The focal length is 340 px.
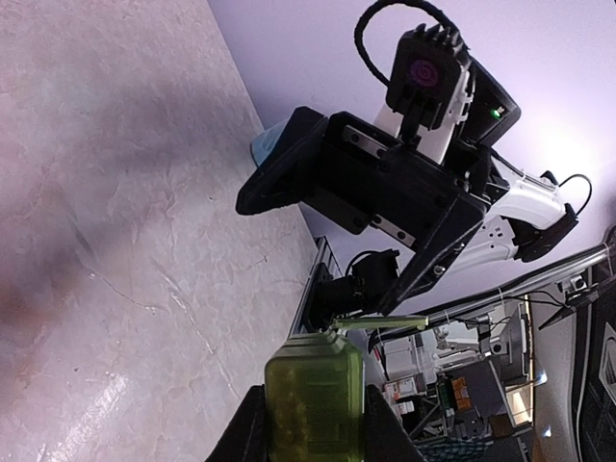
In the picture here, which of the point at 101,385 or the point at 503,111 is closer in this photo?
the point at 101,385

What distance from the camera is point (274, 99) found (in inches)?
26.81

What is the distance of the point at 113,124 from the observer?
0.243 metres

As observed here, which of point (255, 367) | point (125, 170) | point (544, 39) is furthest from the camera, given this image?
point (544, 39)

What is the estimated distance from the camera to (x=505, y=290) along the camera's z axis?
73.1 cm

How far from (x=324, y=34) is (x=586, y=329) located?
4.752 m

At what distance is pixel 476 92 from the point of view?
0.221m

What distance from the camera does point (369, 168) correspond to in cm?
20.6

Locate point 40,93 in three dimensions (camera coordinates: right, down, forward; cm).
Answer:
(-18.7, -9.6, 17.2)

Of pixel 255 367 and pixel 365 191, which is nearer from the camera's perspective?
pixel 365 191

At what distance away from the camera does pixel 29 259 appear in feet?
0.473

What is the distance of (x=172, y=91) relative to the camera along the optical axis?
13.80 inches

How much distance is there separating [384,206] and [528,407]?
18.694ft

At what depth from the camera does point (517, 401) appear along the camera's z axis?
4.089 metres

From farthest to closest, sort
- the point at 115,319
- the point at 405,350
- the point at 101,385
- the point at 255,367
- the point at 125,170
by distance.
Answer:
the point at 405,350 → the point at 255,367 → the point at 125,170 → the point at 115,319 → the point at 101,385

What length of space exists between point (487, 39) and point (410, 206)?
23.58 inches

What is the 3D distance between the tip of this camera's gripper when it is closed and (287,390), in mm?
23

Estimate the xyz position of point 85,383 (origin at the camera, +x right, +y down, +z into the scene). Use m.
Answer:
(-0.128, 0.087, 0.151)

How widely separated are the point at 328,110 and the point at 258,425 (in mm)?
675

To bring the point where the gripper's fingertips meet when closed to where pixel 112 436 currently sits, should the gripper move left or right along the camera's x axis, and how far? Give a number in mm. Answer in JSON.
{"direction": "left", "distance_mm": 117}

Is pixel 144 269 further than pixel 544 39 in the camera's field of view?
No

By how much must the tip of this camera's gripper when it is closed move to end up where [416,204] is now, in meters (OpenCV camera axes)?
(0.064, -0.067, 0.107)

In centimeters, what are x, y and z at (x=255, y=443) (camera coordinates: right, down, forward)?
(-1.2, 4.9, 6.8)

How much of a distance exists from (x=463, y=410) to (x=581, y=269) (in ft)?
11.170

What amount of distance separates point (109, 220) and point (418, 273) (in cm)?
20.5

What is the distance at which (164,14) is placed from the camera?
0.374 m

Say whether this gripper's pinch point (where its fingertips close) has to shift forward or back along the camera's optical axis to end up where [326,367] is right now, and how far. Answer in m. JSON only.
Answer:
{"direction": "back", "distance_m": 0.018}
